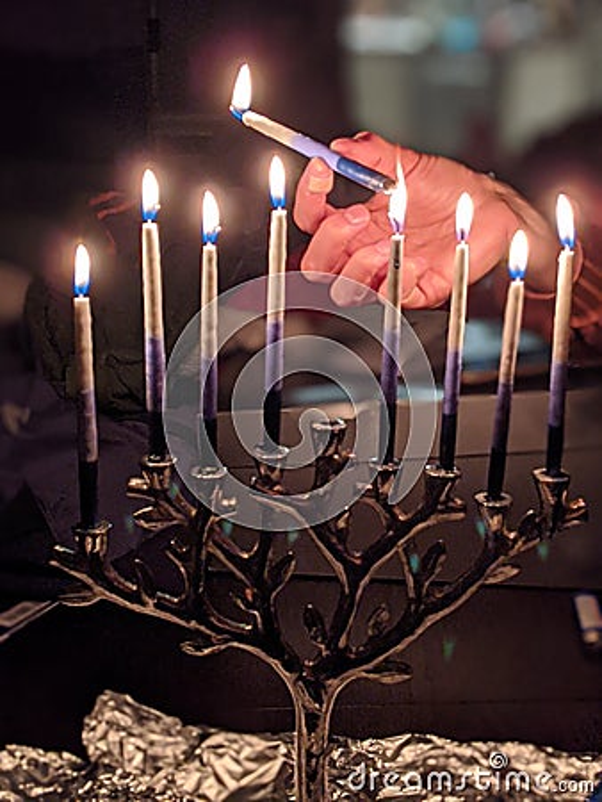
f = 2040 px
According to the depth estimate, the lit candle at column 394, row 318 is 700 millimeters from the camera.
